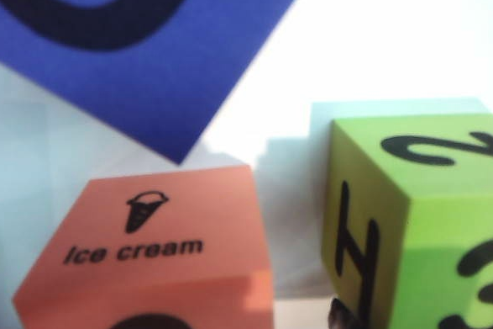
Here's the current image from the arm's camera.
How far above or below the gripper's pointing line is the lime green block seen at 418,234 in the wrist camera image, in cm? Count down as positive.
-3.2
What left-right shift would put the TCP in line with the lime green block seen at 418,234, in cm? Count right as positive.
4.3
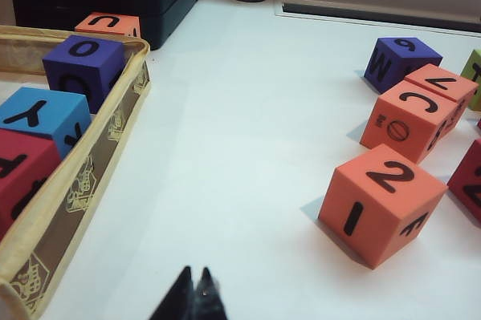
What left-right shift would put the TCP in line with the orange block seen at 381,203, in cm? Use signs: + is right.
9.6
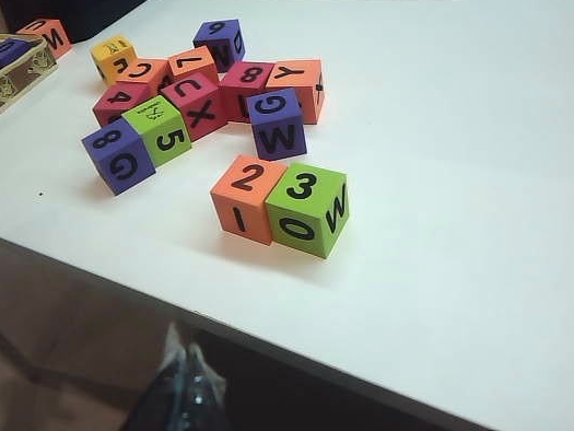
What left-right shift would put the TCP in line with the lime green cube seen at 307,209, in cm? Use signs: + is right.
6.3
